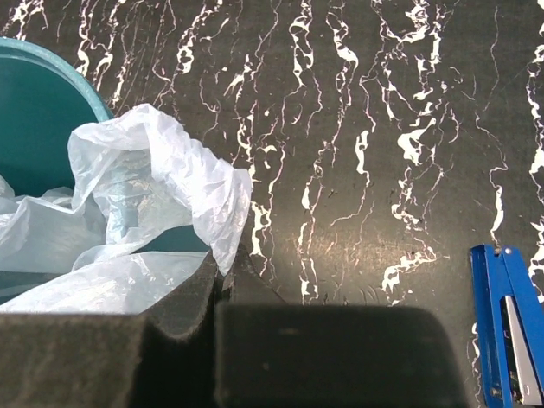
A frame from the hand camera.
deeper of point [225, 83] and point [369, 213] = point [225, 83]
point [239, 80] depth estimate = 0.492 metres
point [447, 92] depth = 0.439 metres
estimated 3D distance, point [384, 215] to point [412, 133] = 0.101 metres
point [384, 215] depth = 0.421 metres
